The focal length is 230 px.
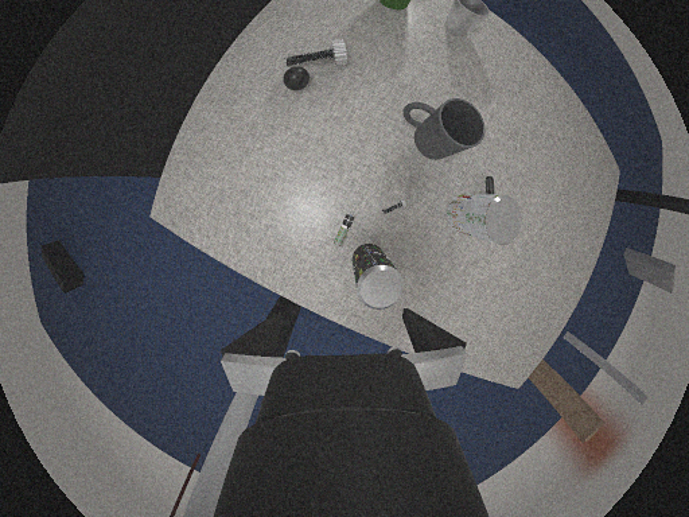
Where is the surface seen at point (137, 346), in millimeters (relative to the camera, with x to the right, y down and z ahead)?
(-1701, 726, 1224)

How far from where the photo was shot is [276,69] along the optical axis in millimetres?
288

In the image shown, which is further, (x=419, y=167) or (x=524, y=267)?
(x=524, y=267)

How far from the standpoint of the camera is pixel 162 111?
0.45m

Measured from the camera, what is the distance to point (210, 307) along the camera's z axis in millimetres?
1118

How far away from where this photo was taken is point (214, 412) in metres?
1.37

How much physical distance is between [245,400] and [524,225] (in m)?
0.64

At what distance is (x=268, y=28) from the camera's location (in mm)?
259

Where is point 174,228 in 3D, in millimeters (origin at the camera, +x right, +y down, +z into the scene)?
(-331, -59, 355)

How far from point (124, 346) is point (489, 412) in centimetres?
331.6

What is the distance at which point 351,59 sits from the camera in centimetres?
28.6

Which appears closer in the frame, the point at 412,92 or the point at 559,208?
the point at 412,92

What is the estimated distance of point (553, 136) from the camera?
0.31m

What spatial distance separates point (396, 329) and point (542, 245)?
381 mm

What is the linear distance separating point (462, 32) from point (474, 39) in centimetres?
4.5

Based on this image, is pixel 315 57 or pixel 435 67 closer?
pixel 315 57

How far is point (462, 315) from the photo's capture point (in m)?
0.40

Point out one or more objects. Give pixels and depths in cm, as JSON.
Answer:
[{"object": "battery", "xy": [343, 230], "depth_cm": 34.7}, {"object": "can", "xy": [376, 278], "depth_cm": 24.0}, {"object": "ball", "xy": [296, 78], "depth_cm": 26.3}, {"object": "cup", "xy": [459, 30], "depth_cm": 23.7}, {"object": "bolt", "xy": [394, 208], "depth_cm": 34.4}, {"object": "mug", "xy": [455, 124], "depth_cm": 28.0}]
